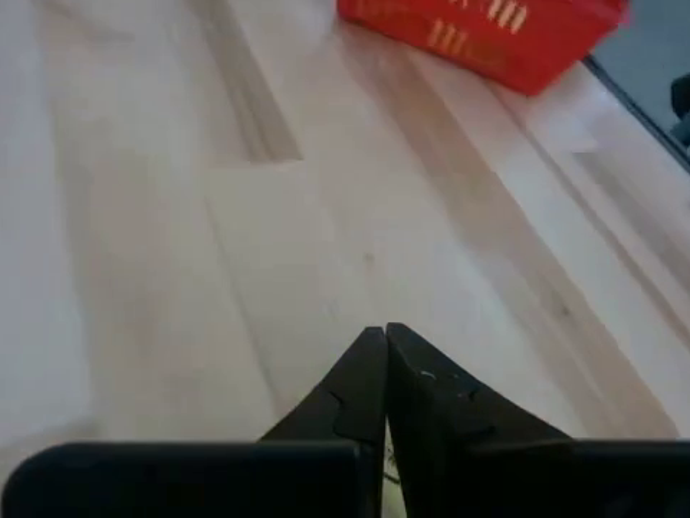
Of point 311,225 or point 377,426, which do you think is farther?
point 311,225

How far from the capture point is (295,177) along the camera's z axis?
168mm

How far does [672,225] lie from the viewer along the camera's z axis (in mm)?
228

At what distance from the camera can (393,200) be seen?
17.6cm

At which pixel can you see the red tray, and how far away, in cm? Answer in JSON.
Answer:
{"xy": [486, 35], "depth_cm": 23.7}

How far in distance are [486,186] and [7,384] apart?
0.177 m

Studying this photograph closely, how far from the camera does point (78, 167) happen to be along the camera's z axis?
14.2 cm

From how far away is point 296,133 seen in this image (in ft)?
0.593

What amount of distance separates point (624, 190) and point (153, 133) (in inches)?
8.57

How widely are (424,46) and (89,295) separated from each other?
20.3cm

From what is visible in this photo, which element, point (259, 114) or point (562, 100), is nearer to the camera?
point (259, 114)

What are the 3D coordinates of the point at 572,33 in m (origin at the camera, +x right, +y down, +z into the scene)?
(0.114, -0.112, 0.232)

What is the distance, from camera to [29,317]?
0.115 meters

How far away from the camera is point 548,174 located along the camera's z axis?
0.218 meters

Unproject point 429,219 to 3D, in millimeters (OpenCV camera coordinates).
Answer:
(32, -15, 177)

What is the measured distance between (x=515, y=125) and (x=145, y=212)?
7.09 inches

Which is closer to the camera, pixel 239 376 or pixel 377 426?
pixel 377 426

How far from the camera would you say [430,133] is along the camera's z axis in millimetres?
208
